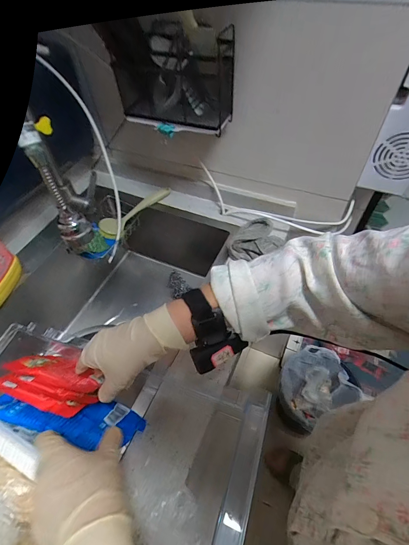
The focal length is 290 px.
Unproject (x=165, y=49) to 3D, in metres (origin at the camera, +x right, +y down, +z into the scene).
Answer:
(-0.065, -0.372, 0.485)

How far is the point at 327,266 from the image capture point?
11.37 inches

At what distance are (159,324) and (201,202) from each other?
1.676 ft

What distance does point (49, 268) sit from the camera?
80.4cm

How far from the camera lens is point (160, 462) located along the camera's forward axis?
0.41 meters

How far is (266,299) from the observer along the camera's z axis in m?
0.31

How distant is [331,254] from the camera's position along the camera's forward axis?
29.0 cm

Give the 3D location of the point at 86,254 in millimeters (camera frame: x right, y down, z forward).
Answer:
(-285, -43, 698)

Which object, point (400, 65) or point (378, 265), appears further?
point (400, 65)

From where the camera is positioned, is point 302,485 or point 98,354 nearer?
point 98,354

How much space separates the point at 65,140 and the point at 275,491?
1.37m

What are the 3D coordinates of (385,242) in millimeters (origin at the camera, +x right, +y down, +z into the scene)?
(153, -25, 246)

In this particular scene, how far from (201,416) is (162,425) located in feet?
0.20

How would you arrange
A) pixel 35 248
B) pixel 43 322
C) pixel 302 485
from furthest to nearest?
pixel 43 322 → pixel 35 248 → pixel 302 485

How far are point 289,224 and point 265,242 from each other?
0.314 ft

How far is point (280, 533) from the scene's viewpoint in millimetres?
1012

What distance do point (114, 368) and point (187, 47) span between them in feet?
1.63

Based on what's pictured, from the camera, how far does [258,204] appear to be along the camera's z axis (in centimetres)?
69.8

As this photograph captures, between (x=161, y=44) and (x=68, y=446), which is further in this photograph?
(x=161, y=44)

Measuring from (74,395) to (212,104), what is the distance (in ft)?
1.81

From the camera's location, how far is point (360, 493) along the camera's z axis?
0.21m

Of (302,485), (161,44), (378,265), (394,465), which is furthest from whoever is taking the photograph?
(161,44)

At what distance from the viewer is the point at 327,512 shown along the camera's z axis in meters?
0.29
